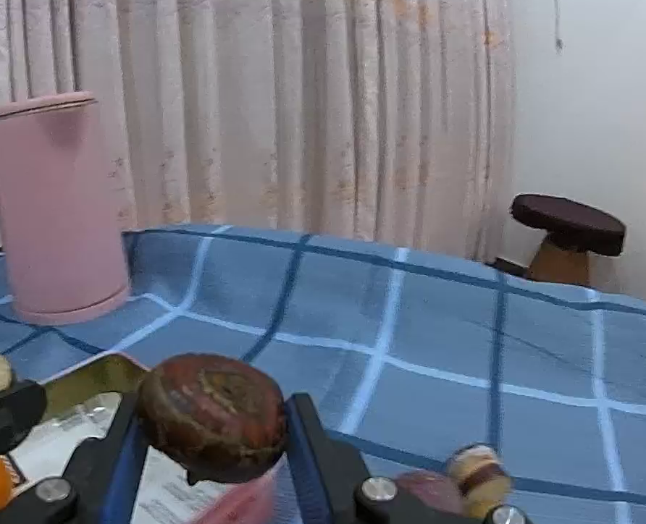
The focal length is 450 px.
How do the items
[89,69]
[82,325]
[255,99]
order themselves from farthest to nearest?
[255,99] > [89,69] > [82,325]

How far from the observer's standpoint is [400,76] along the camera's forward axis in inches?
65.37

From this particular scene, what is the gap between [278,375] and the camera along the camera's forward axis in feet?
1.121

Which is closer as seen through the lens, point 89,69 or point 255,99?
point 89,69

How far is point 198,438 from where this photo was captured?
8.8 centimetres

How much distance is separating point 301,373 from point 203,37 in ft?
3.440

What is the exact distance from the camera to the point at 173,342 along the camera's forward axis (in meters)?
0.374

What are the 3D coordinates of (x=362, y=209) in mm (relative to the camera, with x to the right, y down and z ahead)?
(148, -191, 1621)

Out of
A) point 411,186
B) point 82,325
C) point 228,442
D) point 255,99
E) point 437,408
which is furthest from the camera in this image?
point 411,186

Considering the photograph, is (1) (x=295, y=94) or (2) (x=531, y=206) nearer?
(1) (x=295, y=94)

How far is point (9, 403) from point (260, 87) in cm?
124.9

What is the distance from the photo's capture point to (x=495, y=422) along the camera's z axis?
0.302 meters

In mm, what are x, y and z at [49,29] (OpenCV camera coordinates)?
(-575, -552, 764)

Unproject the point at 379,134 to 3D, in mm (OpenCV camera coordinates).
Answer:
(229, -479, 1644)

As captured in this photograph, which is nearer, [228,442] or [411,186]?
[228,442]

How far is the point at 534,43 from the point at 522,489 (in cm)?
260.5

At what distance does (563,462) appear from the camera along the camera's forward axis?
0.853 ft

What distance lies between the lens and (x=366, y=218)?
164.8 cm

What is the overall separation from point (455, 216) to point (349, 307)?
188.7 cm

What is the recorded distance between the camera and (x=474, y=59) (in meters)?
1.990

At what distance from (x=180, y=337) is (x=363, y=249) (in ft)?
0.659

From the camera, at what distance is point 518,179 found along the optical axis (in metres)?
2.427

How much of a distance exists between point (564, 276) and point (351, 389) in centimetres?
194.0
